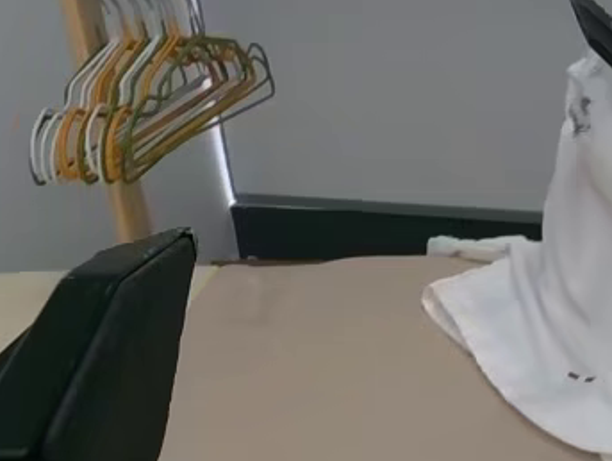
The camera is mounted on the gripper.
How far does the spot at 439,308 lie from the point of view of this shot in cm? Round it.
Approx. 60 centimeters.
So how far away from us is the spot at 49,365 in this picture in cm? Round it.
Approx. 7 centimeters.
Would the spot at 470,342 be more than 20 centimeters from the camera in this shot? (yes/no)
Yes.
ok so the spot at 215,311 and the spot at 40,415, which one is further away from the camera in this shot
The spot at 215,311.
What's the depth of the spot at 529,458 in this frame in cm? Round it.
Approx. 43 centimeters.
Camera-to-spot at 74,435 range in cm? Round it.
Approx. 7 centimeters.
